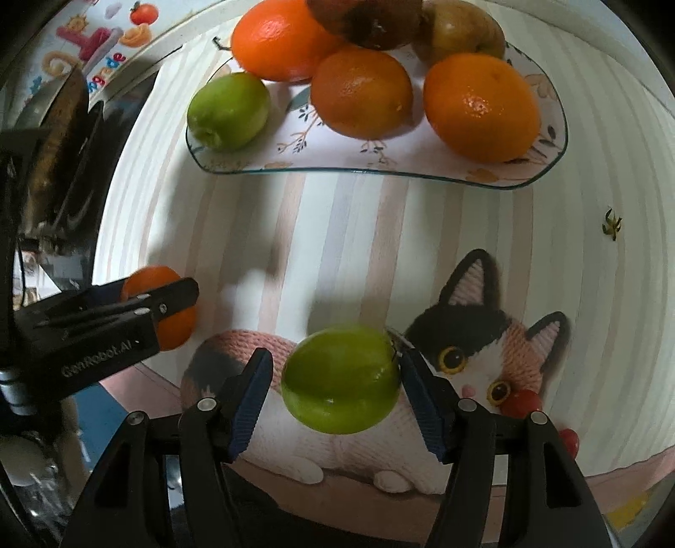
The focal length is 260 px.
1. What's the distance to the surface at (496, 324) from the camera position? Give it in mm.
127 millimeters or so.
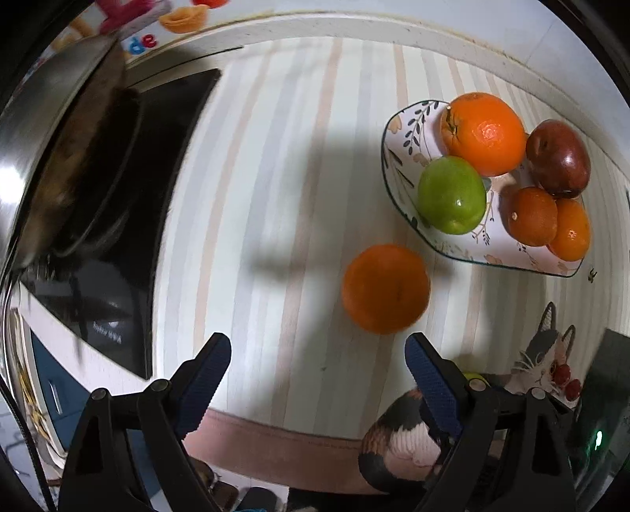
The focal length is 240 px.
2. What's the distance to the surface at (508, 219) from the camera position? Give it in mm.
164 millimeters or so.
